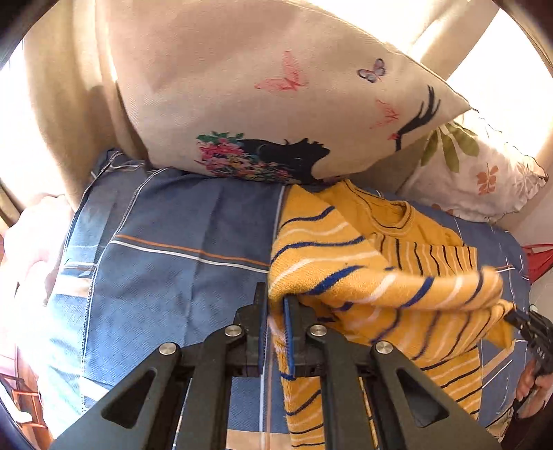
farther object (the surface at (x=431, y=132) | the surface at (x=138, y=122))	the surface at (x=431, y=132)
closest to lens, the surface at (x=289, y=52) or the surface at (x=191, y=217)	the surface at (x=289, y=52)
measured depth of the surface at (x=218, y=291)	0.223 m
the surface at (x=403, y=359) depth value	0.055 m
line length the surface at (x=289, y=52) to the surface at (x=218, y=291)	0.240 m
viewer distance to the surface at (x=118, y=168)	0.287 m
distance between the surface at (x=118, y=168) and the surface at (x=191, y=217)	0.198 m
